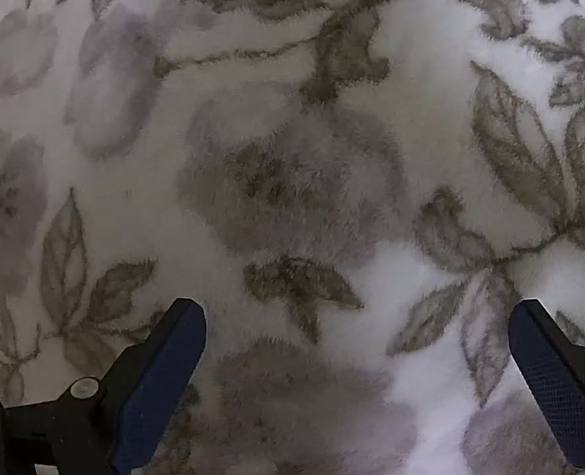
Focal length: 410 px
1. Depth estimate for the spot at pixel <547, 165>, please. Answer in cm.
approx. 11.4 cm
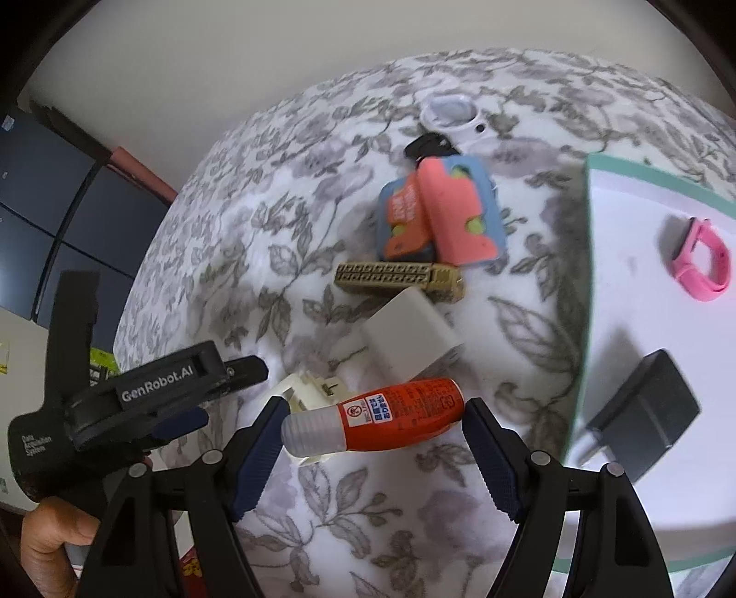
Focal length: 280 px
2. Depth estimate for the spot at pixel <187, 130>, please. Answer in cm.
approx. 66.1 cm
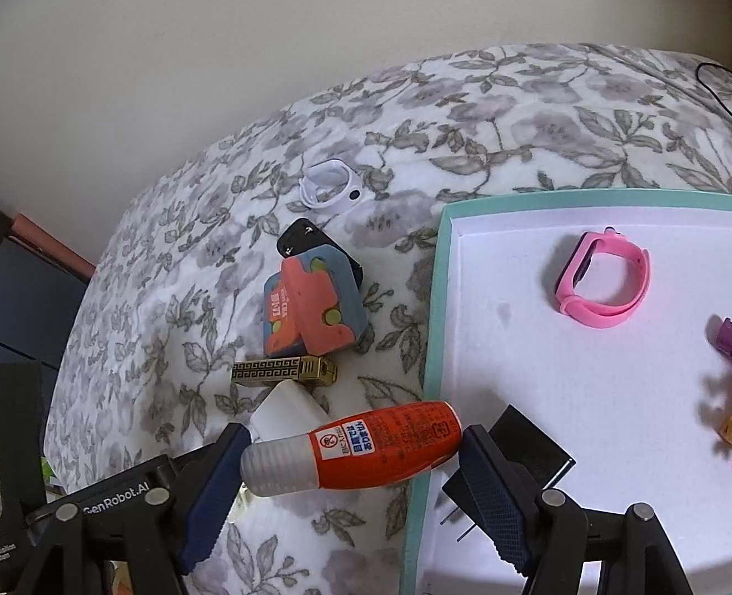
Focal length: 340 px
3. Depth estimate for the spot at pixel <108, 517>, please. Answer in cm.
approx. 5.3 cm
